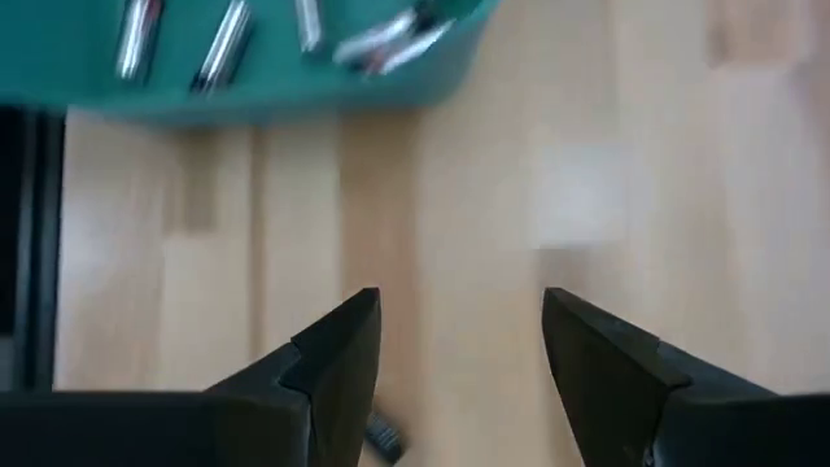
1. With pixel columns counted from the left edge, is the centre column minus the small battery at [226, 52]'s column negative or positive?
A: positive
B: negative
A
2. To centre the small battery at [226, 52] in view, should the wrist camera pan left or right?
A: right
B: left
B
